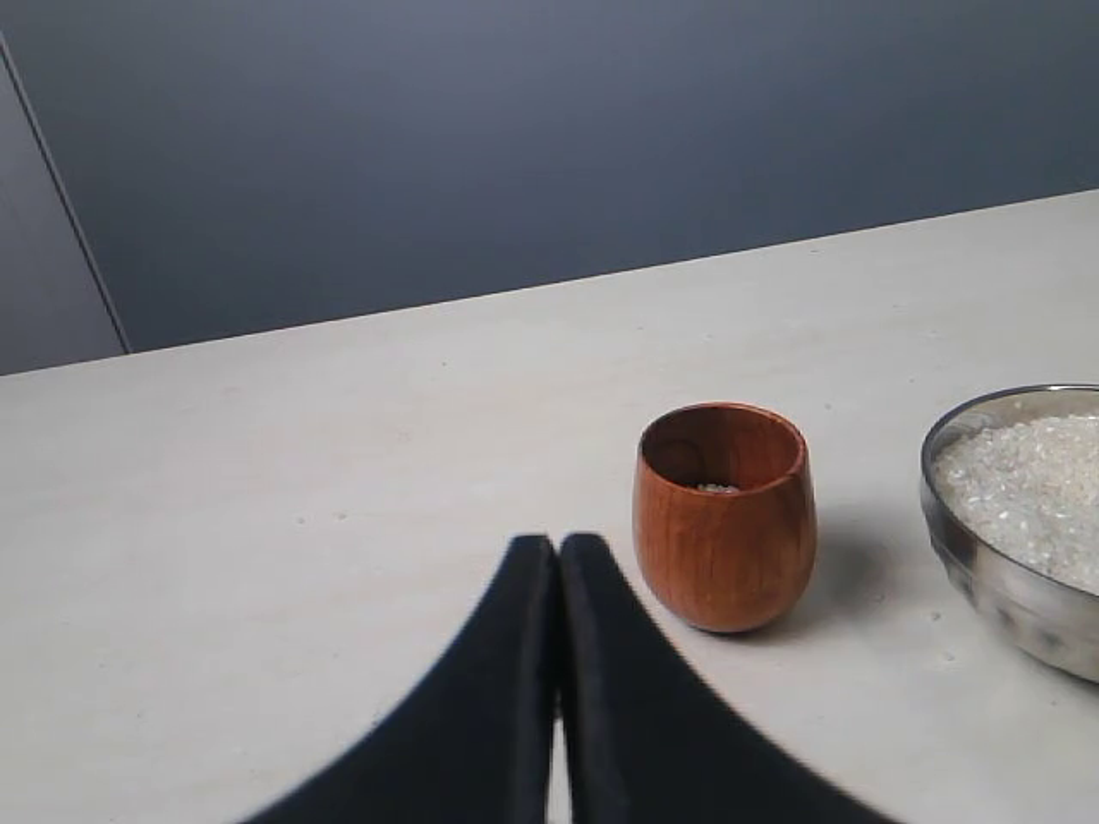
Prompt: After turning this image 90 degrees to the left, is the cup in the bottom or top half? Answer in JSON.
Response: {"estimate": "top"}

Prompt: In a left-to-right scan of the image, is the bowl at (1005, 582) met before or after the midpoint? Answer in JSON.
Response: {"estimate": "after"}

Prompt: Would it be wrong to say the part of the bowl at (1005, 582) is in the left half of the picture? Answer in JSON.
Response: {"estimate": "yes"}

